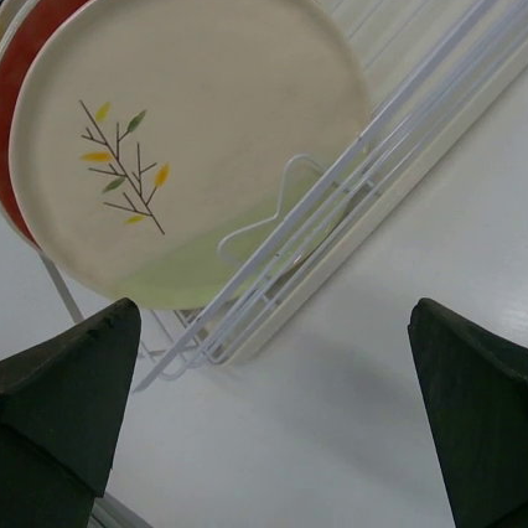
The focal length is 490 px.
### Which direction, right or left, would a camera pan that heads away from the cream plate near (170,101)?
Right

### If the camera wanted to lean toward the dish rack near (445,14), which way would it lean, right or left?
Right

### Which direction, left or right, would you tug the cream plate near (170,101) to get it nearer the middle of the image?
Right

